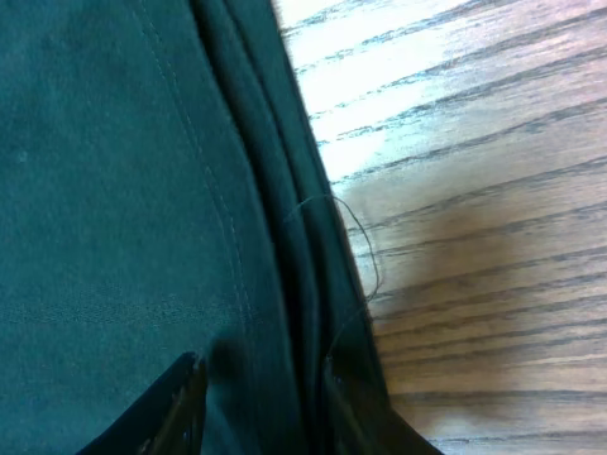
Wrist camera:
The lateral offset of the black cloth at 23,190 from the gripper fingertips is 7.1 cm to the left.
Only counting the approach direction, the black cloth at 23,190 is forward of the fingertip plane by 4.4 cm.
